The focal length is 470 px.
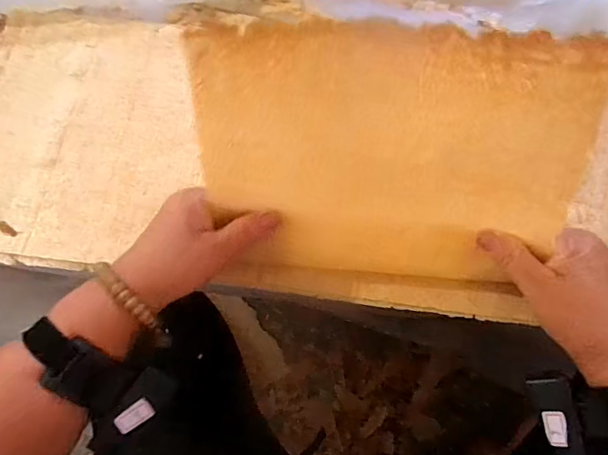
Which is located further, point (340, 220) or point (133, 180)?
point (133, 180)

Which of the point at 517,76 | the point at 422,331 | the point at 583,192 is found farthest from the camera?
the point at 422,331

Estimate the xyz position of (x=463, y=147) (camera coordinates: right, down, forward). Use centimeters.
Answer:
(10.9, -5.4, 32.1)

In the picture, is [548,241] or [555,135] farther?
[548,241]

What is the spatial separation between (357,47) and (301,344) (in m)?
0.669

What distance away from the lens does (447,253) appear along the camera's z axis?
1.231 ft

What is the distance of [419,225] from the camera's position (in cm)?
37.2

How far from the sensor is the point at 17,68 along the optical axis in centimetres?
52.2

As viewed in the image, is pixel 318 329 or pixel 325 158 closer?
pixel 325 158

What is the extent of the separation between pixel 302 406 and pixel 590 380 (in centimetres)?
59.8

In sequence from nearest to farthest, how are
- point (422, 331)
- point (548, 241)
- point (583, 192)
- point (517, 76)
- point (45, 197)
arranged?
point (517, 76) → point (548, 241) → point (583, 192) → point (45, 197) → point (422, 331)

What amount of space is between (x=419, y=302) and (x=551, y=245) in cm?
11.7

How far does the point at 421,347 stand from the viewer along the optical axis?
0.853 m

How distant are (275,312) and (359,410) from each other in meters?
0.237

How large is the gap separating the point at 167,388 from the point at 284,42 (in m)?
0.331

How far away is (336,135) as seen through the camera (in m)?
0.342

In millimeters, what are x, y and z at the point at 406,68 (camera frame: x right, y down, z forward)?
(66, -101, 305)

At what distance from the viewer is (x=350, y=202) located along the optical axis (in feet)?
1.227

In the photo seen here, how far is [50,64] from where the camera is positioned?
51.9 centimetres

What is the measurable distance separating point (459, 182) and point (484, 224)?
0.040 meters

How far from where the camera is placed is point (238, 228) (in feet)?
1.181

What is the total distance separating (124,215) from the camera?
0.452m

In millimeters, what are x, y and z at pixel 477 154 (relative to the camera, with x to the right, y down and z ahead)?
(119, -50, 320)
